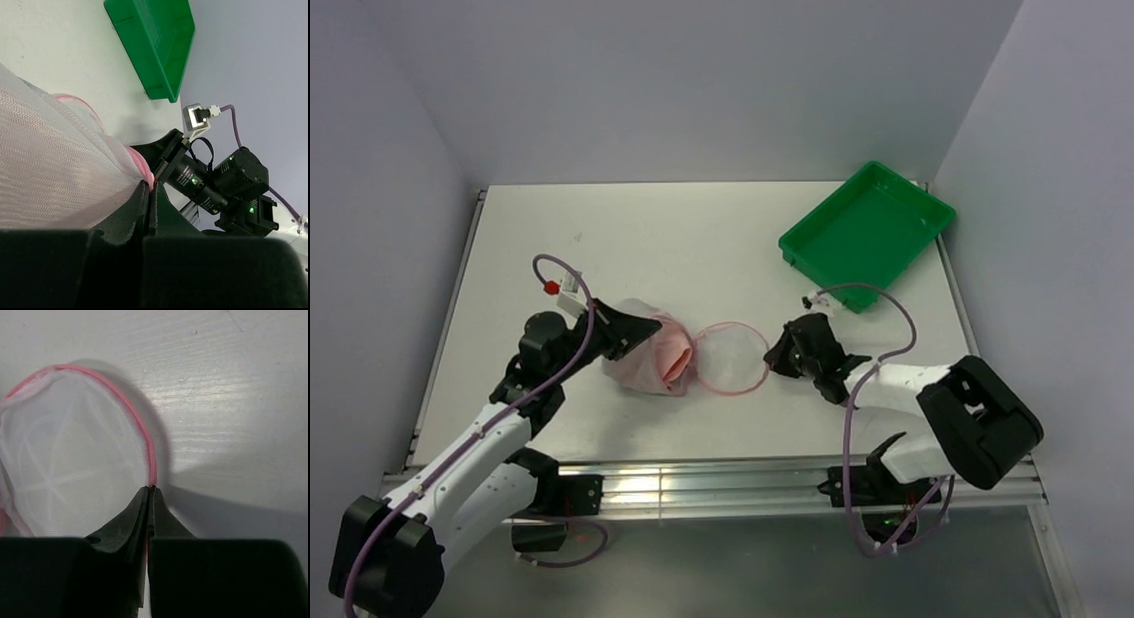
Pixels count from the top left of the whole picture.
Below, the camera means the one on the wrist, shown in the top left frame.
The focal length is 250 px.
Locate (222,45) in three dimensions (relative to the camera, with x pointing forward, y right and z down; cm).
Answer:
(75.7, 20.9, -33.2)

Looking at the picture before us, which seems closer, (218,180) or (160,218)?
(160,218)

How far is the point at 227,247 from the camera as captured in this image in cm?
3.2

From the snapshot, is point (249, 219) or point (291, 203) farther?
point (291, 203)

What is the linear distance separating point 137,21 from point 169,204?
16.47 inches

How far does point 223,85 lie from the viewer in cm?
76.8

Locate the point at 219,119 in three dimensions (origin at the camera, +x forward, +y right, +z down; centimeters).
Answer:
(78.3, 20.5, -10.8)

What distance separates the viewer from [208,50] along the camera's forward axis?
775 millimetres

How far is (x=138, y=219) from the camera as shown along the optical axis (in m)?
0.09

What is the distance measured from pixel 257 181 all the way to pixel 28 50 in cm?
33.1

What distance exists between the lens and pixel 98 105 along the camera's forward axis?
40.9cm

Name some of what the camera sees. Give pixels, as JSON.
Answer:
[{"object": "laundry bag", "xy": [22, 160]}]

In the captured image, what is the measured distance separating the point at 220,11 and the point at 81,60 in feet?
1.85

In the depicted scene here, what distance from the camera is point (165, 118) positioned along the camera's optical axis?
2.164 feet

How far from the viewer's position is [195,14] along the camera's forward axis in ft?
2.56

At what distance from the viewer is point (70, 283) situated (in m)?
0.03

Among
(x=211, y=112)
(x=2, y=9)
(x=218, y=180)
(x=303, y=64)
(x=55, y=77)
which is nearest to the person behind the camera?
(x=2, y=9)

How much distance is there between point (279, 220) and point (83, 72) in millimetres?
387
